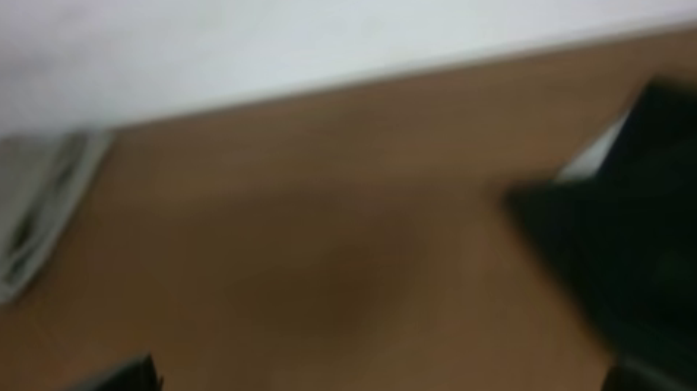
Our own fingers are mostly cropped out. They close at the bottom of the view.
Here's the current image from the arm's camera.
Question: How should I move, left or right, to get my gripper in line with the black fabric at pixel column 694, row 244? Reply in plain English.
Answer: To bring the tool in line with the black fabric at pixel column 694, row 244, nudge it right.

Question: Does the TCP fall short of the black fabric at pixel column 694, row 244 after 10 cm along its heading?
Answer: yes

